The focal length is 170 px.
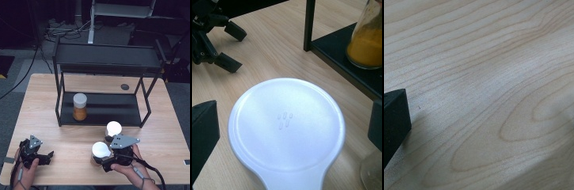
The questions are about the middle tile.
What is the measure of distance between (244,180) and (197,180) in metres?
0.053

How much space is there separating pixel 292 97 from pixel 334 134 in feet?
0.097

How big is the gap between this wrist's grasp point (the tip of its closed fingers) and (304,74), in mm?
187

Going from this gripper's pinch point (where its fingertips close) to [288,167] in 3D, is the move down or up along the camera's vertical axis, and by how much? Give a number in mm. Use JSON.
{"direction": "down", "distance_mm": 24}

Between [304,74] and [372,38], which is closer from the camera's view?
[372,38]

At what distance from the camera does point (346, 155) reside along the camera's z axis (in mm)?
207

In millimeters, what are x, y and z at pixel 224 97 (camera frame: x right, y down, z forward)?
(-96, 4, 260)

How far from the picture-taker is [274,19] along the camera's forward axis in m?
0.410

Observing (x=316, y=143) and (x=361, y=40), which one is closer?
(x=316, y=143)

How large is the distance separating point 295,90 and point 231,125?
0.132ft

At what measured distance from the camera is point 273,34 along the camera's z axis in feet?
1.212

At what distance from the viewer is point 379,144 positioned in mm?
89

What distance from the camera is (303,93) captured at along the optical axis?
0.099 meters

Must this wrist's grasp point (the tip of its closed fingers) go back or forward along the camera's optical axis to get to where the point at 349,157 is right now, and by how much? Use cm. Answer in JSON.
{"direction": "forward", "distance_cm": 9.3}

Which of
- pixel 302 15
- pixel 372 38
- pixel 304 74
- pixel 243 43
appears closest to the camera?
pixel 372 38

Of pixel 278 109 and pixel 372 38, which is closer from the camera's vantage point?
pixel 278 109

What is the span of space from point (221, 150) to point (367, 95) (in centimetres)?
21.8

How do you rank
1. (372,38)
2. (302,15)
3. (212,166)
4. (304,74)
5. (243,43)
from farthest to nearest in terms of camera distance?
1. (302,15)
2. (243,43)
3. (304,74)
4. (372,38)
5. (212,166)

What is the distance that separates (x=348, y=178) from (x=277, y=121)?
148 mm

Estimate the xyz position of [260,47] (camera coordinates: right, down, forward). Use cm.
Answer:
(-5.3, -9.6, 34.1)

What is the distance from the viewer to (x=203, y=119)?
0.075m

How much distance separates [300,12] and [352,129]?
1.060ft

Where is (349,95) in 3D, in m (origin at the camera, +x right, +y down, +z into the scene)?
(0.093, 0.001, 0.265)

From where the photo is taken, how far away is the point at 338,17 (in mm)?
413

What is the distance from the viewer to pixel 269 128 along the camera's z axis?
8.5cm

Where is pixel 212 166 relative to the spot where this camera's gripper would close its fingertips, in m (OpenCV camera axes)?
(-0.089, 0.077, 0.083)

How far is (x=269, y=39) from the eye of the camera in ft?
1.176
